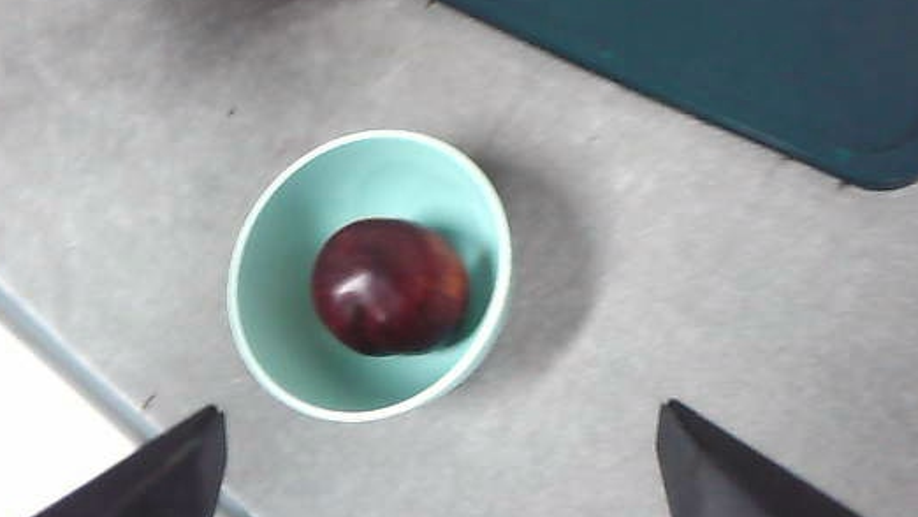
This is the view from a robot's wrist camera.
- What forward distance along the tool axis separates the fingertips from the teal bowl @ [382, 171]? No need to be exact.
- About 0.23 m
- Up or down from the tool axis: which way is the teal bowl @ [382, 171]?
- Down
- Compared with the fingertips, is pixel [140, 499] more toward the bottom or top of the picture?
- Bottom
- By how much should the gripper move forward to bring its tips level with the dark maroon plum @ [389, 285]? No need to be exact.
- About 0.17 m
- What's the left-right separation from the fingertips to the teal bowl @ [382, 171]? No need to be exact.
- 0.03 m to the left
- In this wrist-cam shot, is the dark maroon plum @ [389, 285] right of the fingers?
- No
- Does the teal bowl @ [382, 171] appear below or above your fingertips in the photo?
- Above
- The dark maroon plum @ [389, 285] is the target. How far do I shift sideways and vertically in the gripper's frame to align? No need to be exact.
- 0.02 m to the left, 0.06 m down
